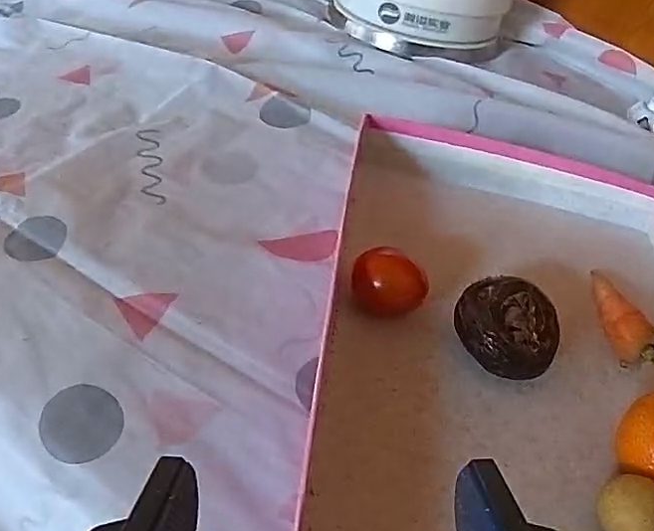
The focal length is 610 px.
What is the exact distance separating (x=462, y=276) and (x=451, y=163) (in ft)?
0.262

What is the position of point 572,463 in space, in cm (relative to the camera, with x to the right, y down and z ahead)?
(9.5, 7.5, 21.3)

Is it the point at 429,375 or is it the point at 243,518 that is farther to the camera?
the point at 429,375

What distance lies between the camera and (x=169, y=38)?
0.436m

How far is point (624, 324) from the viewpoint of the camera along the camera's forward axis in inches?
9.91

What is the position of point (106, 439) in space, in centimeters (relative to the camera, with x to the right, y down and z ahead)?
(-7.6, 5.9, 19.5)

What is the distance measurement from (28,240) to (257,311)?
0.113 metres

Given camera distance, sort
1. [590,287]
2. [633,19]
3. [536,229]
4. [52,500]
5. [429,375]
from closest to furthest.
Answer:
[52,500], [429,375], [590,287], [536,229], [633,19]

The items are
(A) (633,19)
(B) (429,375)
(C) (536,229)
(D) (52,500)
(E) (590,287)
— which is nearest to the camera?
(D) (52,500)

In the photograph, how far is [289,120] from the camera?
0.361 metres

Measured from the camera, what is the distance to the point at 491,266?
0.946 ft

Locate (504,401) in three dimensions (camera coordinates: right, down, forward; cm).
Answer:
(7.0, 5.3, 23.1)

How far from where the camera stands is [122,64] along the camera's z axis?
0.396 metres

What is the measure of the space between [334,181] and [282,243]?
60 mm

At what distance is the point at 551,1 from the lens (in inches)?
20.90

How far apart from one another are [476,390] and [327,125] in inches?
7.64

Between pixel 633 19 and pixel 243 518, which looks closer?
pixel 243 518

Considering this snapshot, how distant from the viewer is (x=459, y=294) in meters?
0.271

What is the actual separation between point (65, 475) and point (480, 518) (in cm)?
14.7

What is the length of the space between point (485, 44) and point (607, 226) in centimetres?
22.7

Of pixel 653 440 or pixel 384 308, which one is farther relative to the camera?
pixel 384 308

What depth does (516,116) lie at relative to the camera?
1.252ft

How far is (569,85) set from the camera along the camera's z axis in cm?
48.5
